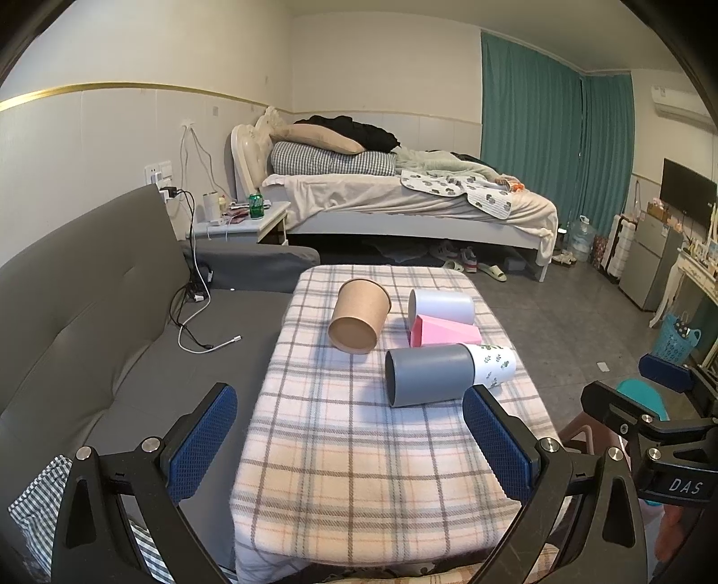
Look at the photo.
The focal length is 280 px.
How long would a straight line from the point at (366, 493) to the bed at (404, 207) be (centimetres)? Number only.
153.2
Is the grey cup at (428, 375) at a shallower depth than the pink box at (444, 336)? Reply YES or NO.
YES
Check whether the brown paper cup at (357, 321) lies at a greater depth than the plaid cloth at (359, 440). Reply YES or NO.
YES
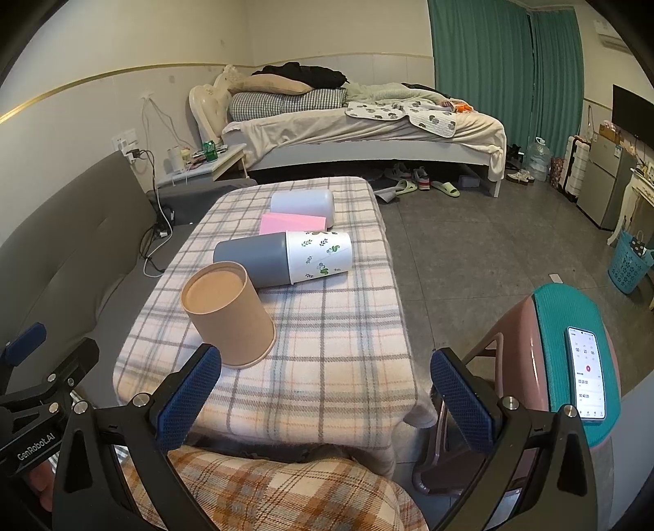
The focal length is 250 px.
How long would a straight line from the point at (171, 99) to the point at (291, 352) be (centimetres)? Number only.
168.9
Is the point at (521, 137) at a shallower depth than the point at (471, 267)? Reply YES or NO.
NO
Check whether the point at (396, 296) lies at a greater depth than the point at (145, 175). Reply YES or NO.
NO
